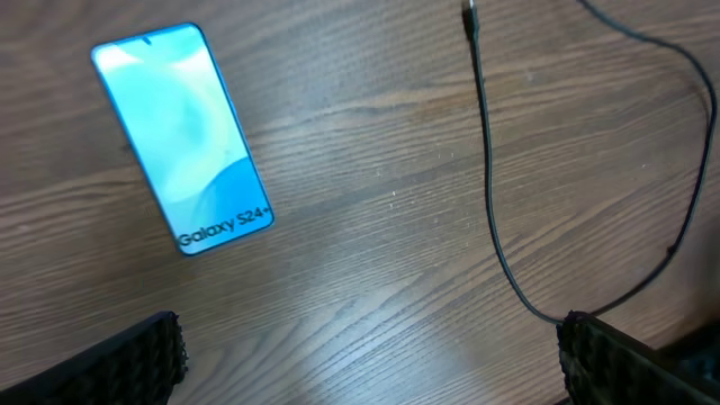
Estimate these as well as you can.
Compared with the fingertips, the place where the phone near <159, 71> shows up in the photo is higher.
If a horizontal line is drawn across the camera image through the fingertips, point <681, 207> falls above it.
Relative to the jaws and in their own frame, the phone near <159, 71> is 5.5 inches to the left, 1.7 inches up and 7.7 inches forward.
